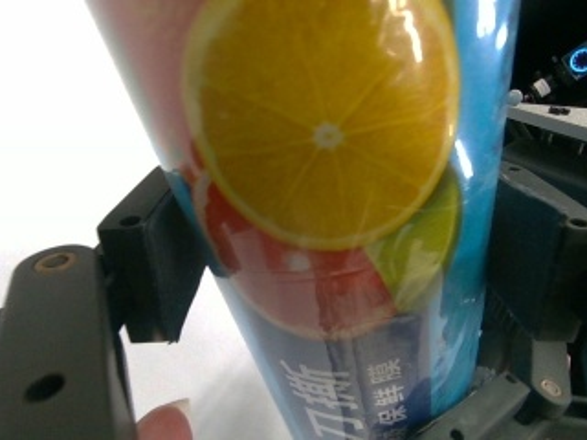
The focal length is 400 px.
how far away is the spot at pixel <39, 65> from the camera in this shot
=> 27.0 centimetres.
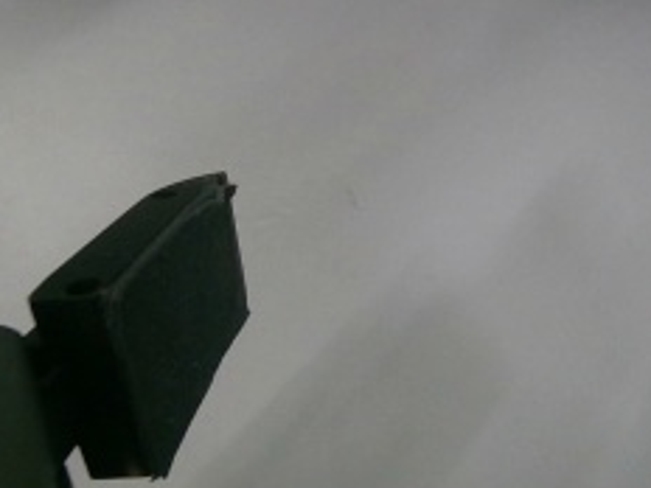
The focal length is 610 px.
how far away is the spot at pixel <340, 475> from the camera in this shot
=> 12.6 centimetres.
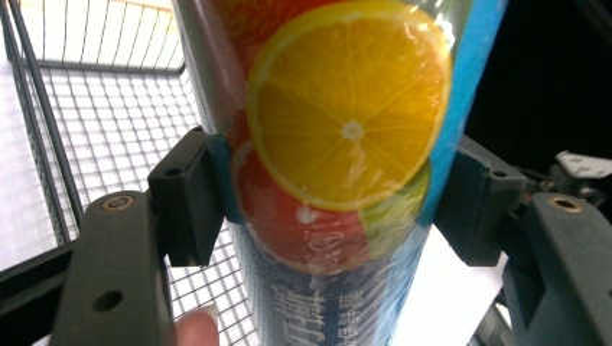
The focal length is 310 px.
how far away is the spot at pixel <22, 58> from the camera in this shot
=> 24.4 centimetres.
